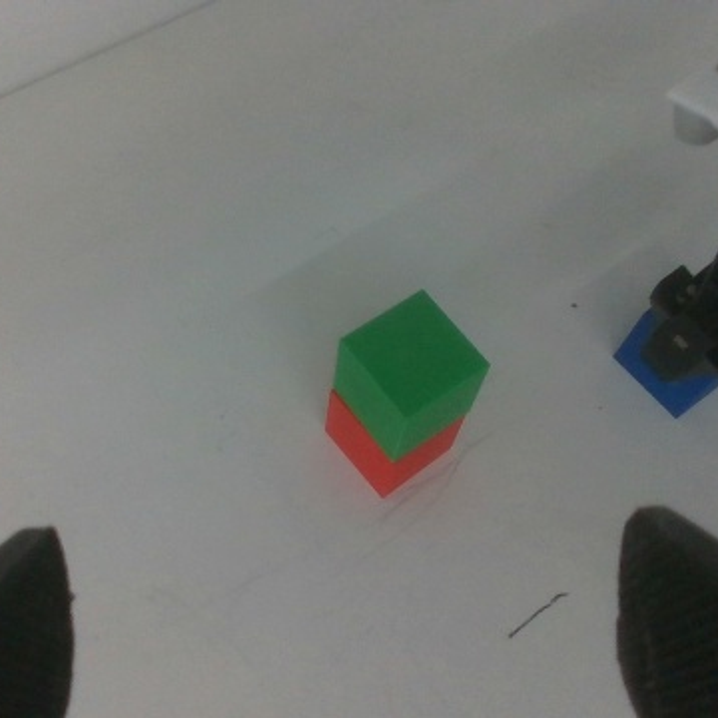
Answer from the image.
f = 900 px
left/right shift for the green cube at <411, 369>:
right by 36 mm
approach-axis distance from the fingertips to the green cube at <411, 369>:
262 mm
